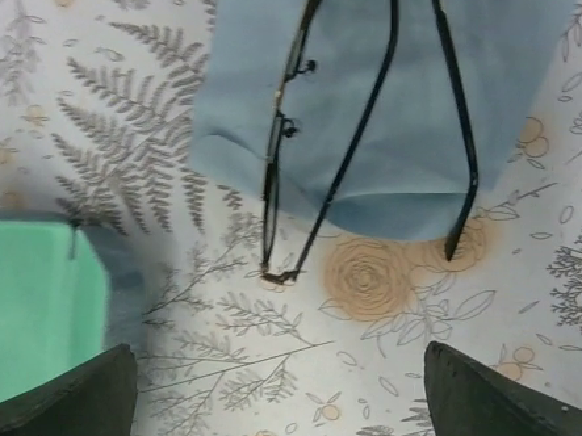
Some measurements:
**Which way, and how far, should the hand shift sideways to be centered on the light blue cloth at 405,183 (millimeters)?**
right 52

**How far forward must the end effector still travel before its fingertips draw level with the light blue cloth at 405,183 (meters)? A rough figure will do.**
0.09

